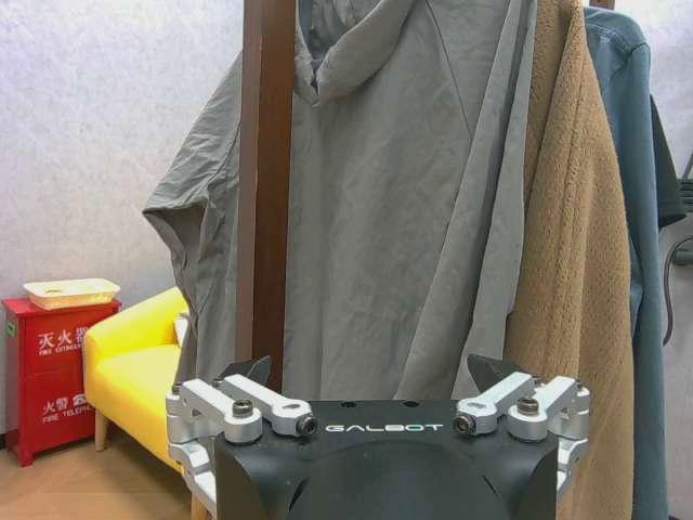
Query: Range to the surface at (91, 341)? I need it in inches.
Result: approximately 57.0 in
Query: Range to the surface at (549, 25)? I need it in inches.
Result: approximately 13.1 in
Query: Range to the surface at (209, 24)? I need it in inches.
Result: approximately 75.4 in
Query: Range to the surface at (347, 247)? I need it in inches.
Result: approximately 14.9 in
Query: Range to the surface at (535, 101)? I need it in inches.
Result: approximately 13.4 in
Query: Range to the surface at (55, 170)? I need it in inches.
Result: approximately 62.3 in
